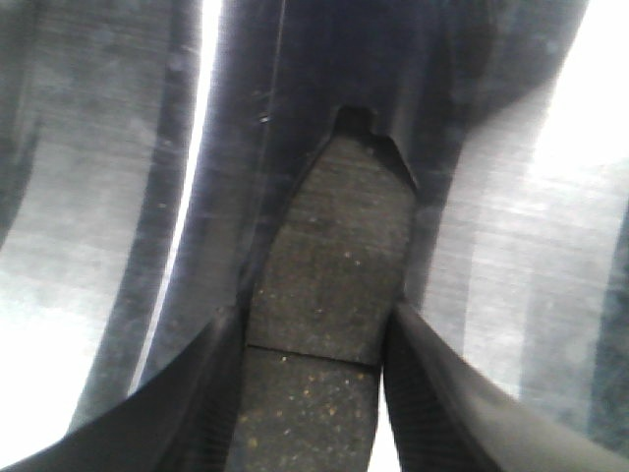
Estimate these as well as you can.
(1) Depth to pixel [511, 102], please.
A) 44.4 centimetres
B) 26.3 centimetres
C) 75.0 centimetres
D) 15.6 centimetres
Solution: D
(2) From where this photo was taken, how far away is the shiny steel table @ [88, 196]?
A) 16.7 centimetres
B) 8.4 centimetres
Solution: A
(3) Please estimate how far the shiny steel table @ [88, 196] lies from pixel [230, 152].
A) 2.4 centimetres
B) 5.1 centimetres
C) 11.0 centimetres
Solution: B
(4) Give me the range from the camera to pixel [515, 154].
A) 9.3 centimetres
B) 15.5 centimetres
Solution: B
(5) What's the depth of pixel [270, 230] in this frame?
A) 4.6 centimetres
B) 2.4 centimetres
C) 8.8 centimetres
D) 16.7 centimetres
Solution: D
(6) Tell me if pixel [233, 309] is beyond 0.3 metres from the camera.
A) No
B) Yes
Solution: A
